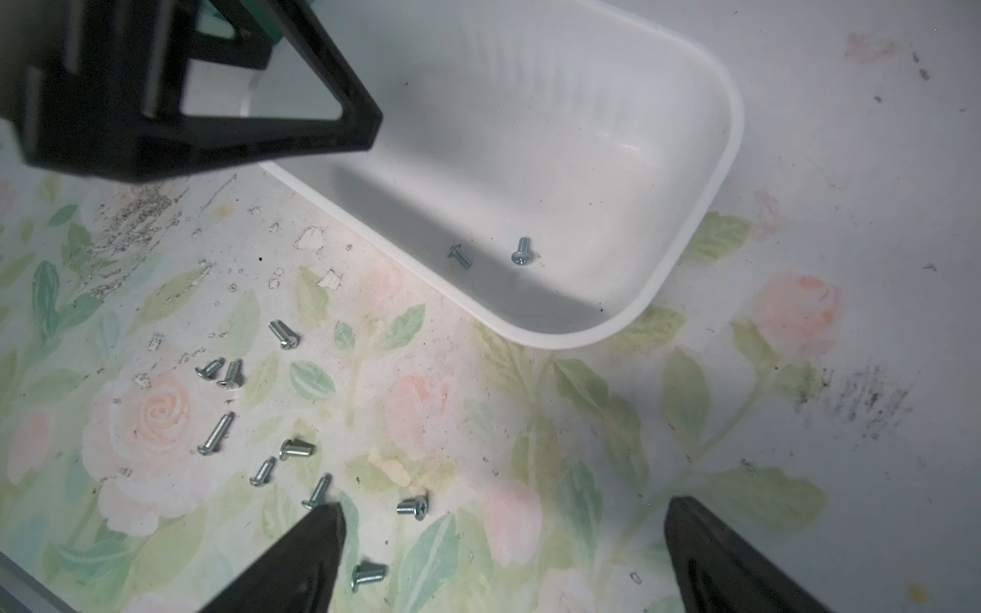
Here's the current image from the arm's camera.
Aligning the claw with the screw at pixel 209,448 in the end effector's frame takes 17.9cm to the left and 7.8cm down.
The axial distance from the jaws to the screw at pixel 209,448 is 9.5cm.
